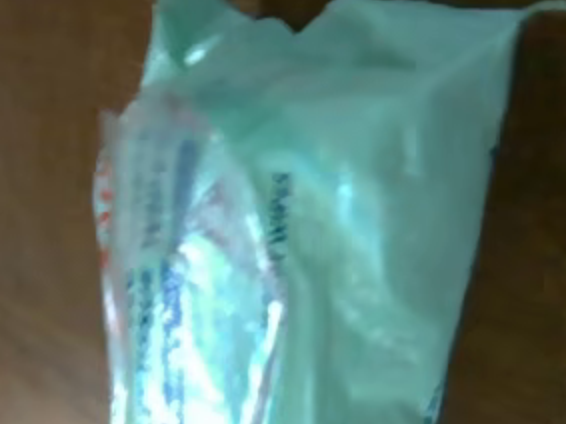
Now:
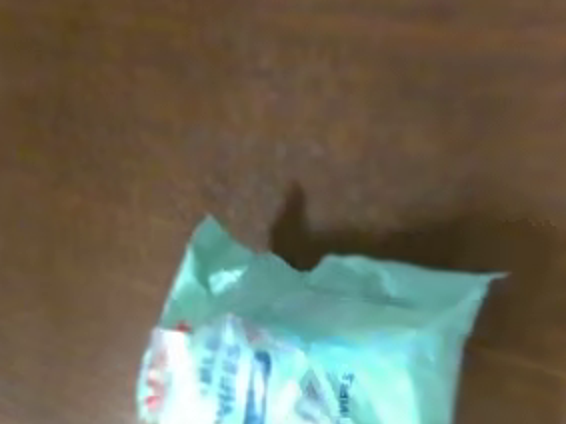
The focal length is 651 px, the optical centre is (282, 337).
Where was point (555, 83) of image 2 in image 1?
out of view
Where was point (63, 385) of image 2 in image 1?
hidden
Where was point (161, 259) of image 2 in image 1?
hidden
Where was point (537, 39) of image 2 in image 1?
out of view
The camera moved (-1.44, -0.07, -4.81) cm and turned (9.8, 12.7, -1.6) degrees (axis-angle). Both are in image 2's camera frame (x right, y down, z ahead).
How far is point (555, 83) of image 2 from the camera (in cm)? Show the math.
Same point in image 1: out of view, so can't triangulate
Estimated depth ≈ 13.3 cm
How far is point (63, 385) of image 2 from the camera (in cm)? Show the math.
Same point in image 1: hidden, so can't triangulate
Estimated depth ≈ 22.1 cm
